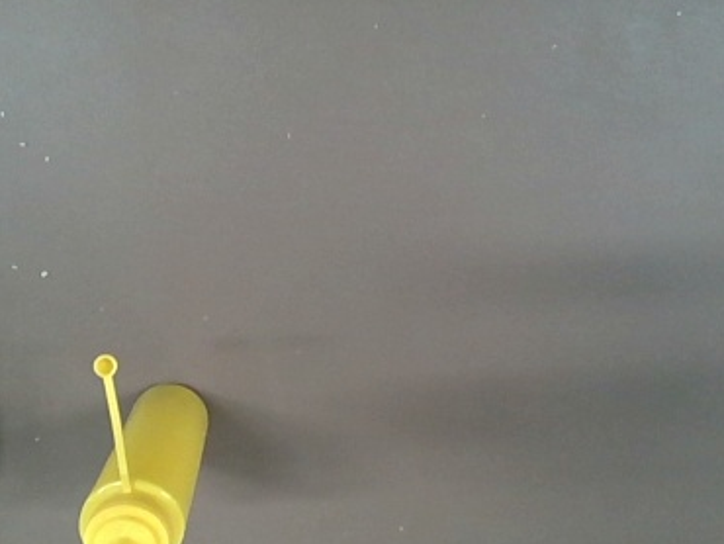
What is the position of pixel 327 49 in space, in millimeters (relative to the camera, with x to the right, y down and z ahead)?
(-20, -126, 435)

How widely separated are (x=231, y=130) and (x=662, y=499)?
0.36 metres

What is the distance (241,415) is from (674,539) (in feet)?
0.98

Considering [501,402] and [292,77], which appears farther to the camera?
[501,402]

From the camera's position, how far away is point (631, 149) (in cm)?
45.9

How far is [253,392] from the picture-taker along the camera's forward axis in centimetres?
46.8

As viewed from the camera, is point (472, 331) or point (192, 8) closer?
point (192, 8)

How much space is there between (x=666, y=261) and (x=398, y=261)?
0.538 feet

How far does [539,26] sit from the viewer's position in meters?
0.44

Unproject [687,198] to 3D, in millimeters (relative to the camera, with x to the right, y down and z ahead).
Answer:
(194, -44, 466)

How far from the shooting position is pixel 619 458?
49.4cm

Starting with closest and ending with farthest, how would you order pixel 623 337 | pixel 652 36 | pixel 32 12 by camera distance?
pixel 32 12, pixel 652 36, pixel 623 337

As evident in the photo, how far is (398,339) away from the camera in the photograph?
0.47 meters

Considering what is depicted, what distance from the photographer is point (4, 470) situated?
0.47 meters

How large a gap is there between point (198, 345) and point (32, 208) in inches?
5.03

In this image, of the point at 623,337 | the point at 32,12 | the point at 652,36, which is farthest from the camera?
the point at 623,337

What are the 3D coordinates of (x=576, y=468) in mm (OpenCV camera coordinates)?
(138, 127, 492)

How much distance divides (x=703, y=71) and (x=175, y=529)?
0.38m

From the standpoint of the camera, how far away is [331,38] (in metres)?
0.43

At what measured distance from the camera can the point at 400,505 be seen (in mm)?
488

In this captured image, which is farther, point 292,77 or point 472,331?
point 472,331

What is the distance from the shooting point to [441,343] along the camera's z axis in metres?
0.47

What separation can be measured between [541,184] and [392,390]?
0.15m
